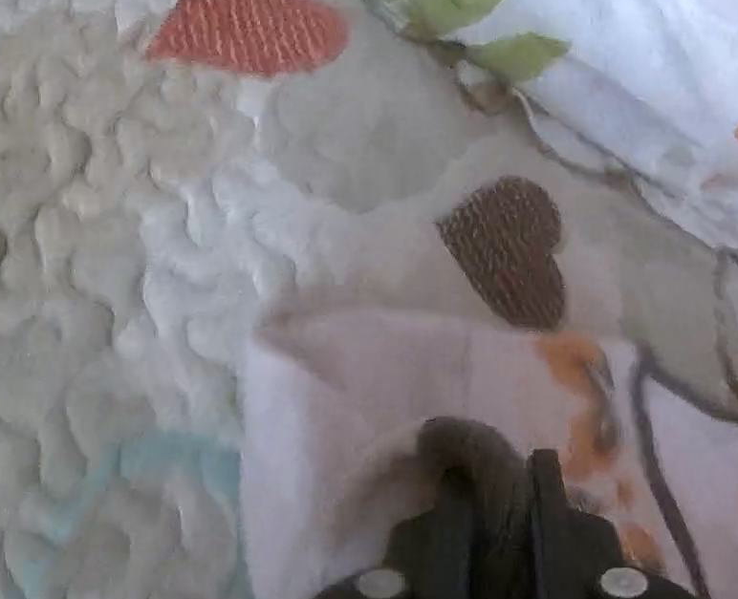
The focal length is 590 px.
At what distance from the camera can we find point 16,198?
6.43 inches

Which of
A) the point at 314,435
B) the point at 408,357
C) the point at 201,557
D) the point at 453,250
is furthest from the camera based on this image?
the point at 453,250

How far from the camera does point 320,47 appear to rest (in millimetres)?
248

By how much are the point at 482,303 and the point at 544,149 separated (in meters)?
0.105

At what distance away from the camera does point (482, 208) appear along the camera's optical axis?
0.832 feet

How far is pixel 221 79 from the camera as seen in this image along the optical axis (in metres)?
0.219

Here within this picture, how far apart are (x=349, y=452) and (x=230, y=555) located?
0.049 metres

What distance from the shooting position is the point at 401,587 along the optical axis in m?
0.078

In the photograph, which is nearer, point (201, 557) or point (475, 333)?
point (201, 557)

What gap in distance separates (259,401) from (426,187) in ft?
0.393

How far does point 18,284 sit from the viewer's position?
15.6cm

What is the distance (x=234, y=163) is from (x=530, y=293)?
133mm

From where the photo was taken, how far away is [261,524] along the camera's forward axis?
0.527 feet

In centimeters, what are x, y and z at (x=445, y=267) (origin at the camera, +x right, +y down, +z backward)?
(3.0, -1.3, -23.3)

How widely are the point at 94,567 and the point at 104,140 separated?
0.443 ft

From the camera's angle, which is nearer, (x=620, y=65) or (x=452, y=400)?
(x=452, y=400)

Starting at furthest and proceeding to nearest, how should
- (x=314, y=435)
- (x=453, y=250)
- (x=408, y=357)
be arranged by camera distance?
(x=453, y=250) → (x=408, y=357) → (x=314, y=435)

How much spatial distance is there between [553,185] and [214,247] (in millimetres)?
172

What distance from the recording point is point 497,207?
25.8 centimetres

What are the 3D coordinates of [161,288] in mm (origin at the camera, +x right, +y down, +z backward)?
(-67, -4, -179)

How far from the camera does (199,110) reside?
0.210 metres

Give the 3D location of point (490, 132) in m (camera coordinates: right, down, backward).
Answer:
(0.057, -0.082, -0.275)

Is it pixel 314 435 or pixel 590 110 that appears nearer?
pixel 314 435
